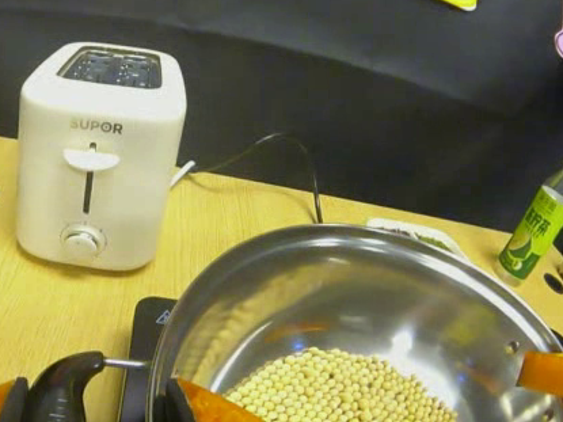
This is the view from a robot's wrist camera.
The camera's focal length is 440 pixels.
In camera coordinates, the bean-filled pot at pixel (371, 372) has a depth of 252 mm.
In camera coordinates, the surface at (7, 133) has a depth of 503 mm.
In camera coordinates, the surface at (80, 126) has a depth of 248 mm.
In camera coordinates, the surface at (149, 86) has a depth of 303 mm.
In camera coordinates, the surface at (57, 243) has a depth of 294 mm.
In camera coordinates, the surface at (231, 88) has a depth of 582 mm.
